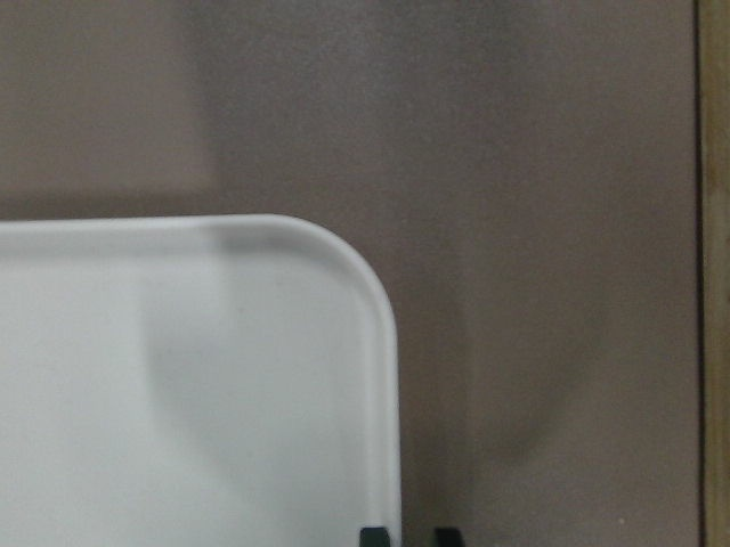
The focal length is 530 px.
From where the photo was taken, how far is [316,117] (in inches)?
5.83

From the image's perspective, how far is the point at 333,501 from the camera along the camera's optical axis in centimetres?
15.6

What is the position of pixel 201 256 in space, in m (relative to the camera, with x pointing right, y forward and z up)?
(-0.048, 0.152, 0.004)

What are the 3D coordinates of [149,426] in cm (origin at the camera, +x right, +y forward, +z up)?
(-6.4, 15.5, -4.6)

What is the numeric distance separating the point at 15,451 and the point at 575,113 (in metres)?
0.189

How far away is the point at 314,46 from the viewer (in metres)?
0.147

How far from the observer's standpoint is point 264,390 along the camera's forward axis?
0.154m

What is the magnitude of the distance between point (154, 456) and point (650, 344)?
147 mm

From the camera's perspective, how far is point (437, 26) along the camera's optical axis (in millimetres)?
144

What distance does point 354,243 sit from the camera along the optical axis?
0.493 feet

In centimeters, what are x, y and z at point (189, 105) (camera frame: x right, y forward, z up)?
(-5.0, 15.0, 4.7)

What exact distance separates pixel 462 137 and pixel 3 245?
0.135 metres

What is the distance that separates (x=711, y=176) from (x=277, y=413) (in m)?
0.135

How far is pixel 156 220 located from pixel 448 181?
0.276ft

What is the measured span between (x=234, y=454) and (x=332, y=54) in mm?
118

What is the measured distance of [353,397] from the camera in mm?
154

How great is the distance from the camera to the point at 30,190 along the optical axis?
15.4cm

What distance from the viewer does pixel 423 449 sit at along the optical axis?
15.4 centimetres
